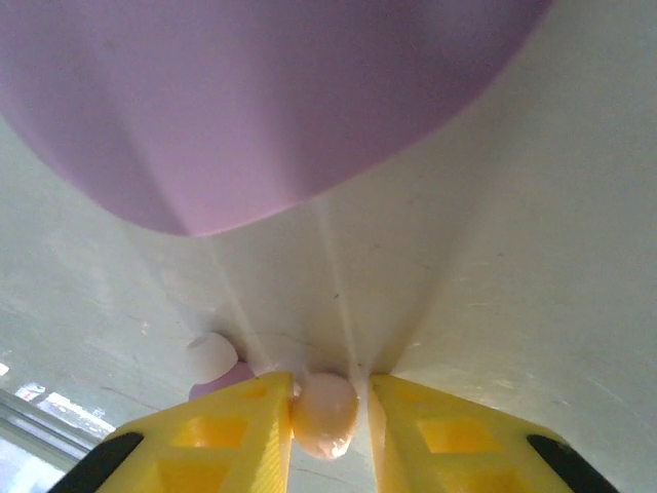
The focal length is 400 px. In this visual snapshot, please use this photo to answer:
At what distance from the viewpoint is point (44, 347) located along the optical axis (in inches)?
5.86

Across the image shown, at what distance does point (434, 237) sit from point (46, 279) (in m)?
0.11

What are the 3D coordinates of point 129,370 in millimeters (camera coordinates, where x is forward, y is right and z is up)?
(133, -65, -41)

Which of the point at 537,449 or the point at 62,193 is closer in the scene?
the point at 537,449

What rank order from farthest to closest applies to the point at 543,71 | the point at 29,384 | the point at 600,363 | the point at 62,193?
the point at 29,384 → the point at 62,193 → the point at 600,363 → the point at 543,71

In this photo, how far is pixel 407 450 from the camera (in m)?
0.06

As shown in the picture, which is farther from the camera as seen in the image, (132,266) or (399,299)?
(132,266)

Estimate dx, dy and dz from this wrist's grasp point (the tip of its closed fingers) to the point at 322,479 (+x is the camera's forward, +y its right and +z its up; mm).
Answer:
(36, -3, -42)

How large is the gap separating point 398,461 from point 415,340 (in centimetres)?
2.3

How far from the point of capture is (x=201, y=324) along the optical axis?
100 millimetres

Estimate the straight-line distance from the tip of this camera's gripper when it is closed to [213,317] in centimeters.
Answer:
3.3

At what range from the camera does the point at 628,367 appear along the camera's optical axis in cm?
6.3

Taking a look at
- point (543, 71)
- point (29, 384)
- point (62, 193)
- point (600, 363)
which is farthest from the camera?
point (29, 384)

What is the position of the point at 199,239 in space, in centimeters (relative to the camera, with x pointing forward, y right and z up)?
(8.2, -2.6, 0.1)

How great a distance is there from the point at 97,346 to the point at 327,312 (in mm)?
93

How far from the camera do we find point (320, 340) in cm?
8.7

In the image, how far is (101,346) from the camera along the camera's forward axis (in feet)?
0.43

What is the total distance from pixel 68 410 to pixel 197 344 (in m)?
0.14

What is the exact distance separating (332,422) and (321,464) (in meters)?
0.05

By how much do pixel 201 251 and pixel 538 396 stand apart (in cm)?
7.1

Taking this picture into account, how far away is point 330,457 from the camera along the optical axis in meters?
0.09

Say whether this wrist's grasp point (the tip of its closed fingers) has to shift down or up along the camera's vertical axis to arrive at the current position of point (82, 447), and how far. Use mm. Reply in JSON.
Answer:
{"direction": "down", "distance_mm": 77}

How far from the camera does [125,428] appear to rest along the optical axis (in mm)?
66

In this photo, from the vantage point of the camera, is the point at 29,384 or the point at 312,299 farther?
the point at 29,384

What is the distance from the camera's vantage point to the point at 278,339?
92 mm

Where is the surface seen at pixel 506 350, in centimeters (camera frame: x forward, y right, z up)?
(7.0, 3.2, -1.8)

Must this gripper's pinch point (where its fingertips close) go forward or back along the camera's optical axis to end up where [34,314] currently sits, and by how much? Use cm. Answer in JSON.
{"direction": "forward", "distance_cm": 4.0}
